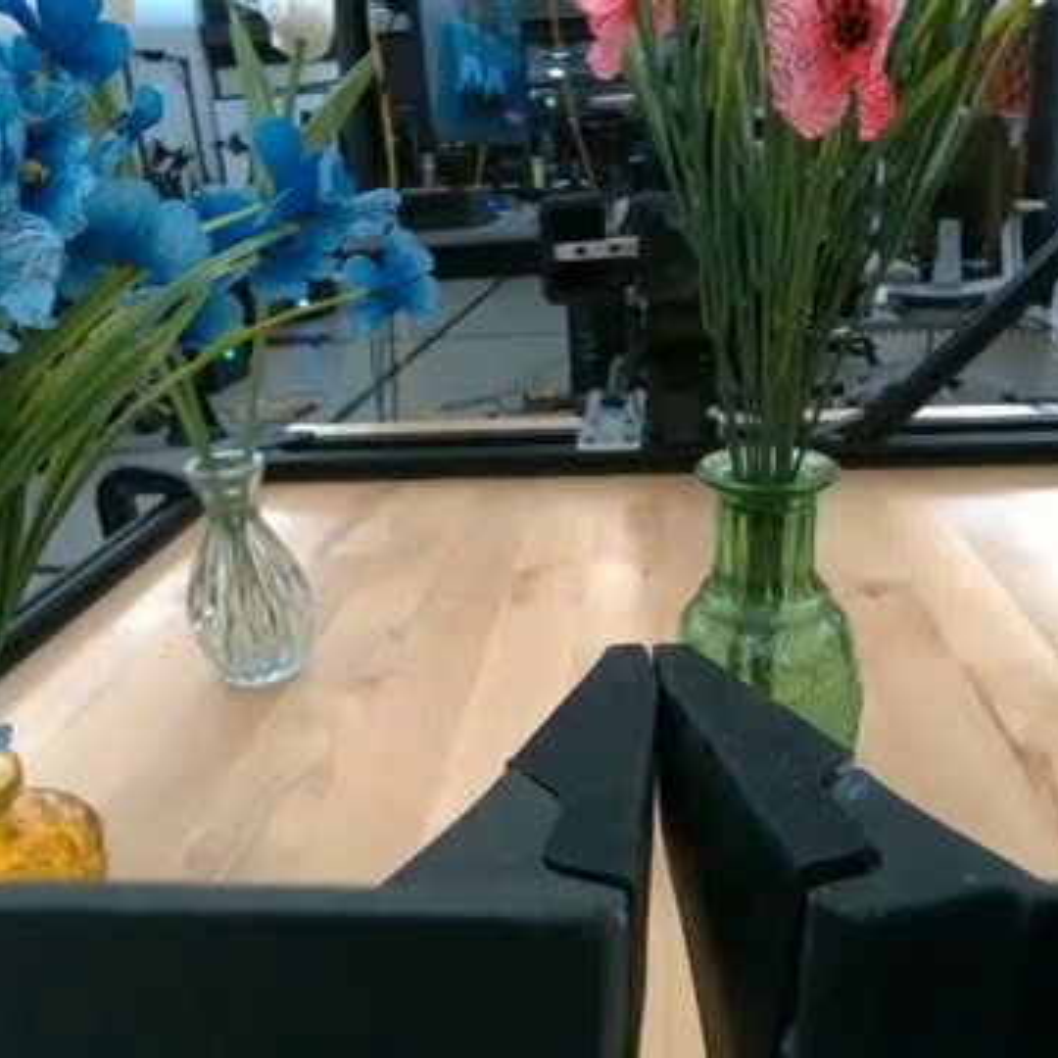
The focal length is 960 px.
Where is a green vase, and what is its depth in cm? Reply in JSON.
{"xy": [765, 618], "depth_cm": 33.8}
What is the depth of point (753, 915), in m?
0.07
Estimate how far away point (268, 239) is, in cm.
25.3
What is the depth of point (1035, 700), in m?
0.43
